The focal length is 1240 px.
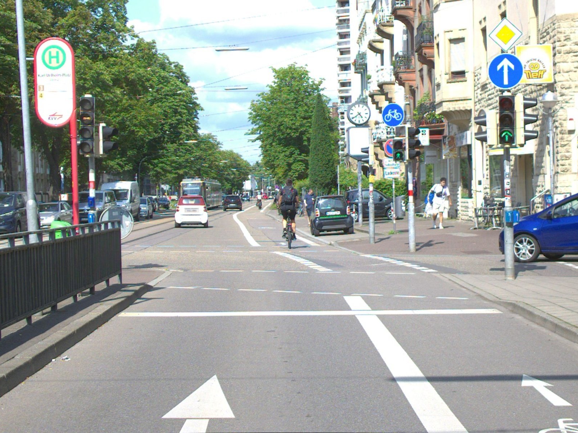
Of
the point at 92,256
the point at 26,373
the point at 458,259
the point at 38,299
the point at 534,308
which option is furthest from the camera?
the point at 458,259

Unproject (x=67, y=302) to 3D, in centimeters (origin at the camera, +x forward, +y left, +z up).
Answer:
(1440, 258, -100)

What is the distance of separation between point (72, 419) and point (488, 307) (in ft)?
29.0

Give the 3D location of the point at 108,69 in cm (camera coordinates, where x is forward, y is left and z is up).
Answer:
(7288, 1064, 861)

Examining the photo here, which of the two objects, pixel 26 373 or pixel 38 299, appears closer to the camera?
pixel 26 373

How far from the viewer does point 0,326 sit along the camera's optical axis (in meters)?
11.1

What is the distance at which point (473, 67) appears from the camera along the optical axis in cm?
4749

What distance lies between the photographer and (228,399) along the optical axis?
8.96m

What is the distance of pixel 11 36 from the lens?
5476 centimetres

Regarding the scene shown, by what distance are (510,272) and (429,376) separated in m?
13.0

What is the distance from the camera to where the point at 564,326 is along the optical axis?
526 inches

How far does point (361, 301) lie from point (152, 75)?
2519 inches

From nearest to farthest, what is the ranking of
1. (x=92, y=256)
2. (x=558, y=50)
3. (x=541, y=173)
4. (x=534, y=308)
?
1. (x=534, y=308)
2. (x=92, y=256)
3. (x=558, y=50)
4. (x=541, y=173)

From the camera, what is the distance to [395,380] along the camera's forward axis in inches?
390

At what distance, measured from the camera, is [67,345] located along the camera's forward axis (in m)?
11.5

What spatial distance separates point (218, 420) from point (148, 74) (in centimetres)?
7036

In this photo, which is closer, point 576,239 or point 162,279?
point 162,279

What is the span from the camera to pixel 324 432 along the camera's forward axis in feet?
25.4

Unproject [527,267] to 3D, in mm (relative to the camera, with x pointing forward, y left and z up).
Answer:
(23504, -4531, -970)

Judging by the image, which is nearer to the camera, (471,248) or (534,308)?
(534,308)

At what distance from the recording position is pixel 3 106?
60.4m

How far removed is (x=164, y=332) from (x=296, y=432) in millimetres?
5629

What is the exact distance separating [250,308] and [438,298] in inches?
120
